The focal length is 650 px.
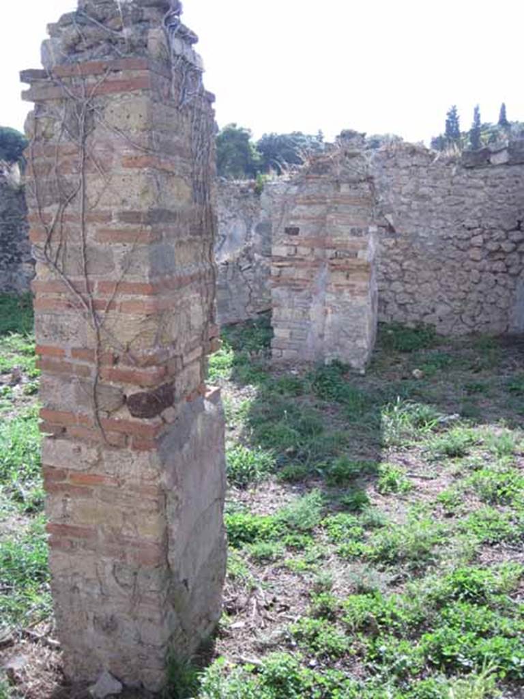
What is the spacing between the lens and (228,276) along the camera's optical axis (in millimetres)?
9883

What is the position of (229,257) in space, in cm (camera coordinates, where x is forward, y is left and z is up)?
(1020, 51, 144)

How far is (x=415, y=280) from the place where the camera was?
9.88 metres

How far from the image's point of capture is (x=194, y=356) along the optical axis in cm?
300

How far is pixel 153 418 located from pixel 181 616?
3.11 ft

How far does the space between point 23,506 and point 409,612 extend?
2.68 m

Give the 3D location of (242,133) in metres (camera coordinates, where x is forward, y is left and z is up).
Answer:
(26.66, 0.80, 8.87)

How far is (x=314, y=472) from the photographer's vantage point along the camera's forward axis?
16.6ft

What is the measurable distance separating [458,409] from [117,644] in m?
4.47

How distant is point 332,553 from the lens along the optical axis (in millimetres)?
3846

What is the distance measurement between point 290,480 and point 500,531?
1614 millimetres

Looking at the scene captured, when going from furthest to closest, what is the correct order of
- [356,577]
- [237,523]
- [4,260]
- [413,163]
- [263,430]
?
[4,260], [413,163], [263,430], [237,523], [356,577]

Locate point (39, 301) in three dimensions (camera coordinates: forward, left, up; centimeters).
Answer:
(265, 91, 20)

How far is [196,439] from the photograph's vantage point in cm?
298

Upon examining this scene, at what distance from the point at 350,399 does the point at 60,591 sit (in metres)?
4.29

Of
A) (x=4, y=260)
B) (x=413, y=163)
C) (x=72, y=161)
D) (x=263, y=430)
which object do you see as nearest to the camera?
(x=72, y=161)

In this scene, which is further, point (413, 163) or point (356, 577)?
point (413, 163)

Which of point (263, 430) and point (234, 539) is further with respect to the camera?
point (263, 430)

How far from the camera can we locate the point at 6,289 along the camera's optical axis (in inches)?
493

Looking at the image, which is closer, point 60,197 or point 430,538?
point 60,197

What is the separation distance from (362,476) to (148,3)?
357 cm

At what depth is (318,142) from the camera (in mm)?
17844

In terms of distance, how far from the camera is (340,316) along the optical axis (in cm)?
773
